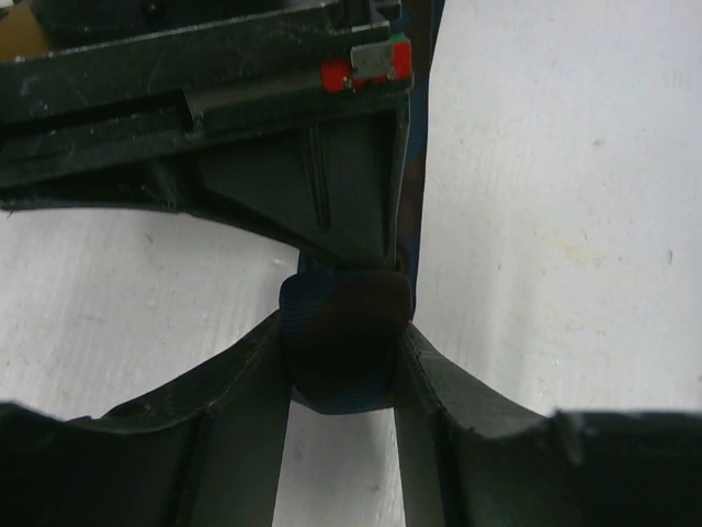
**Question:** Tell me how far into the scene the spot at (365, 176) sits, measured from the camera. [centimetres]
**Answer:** Estimated at 13.9 centimetres.

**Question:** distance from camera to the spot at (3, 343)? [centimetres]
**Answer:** Estimated at 17.4 centimetres.

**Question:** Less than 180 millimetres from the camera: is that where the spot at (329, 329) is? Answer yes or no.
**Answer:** yes

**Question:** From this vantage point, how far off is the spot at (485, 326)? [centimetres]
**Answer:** I'd say 18.8 centimetres.

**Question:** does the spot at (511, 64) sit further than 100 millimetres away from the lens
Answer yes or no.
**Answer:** yes

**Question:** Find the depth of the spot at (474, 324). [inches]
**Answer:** About 7.4 inches from the camera.

